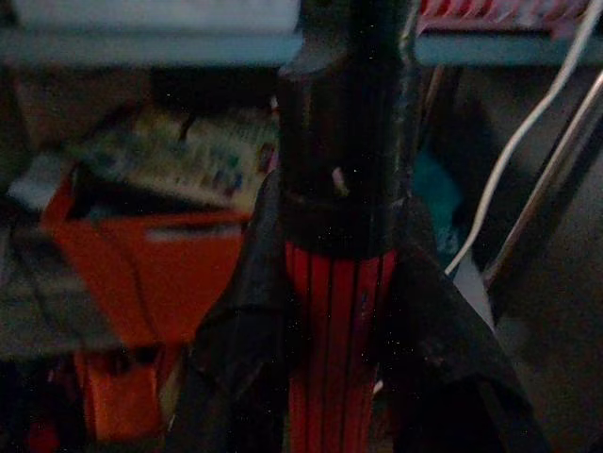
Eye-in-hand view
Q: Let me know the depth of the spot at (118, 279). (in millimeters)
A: 402
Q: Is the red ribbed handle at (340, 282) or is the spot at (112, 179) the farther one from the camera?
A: spot at (112, 179)
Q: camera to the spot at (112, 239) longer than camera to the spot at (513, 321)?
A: no
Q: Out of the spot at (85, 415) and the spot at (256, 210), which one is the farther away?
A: spot at (85, 415)
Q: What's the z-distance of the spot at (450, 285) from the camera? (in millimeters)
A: 66
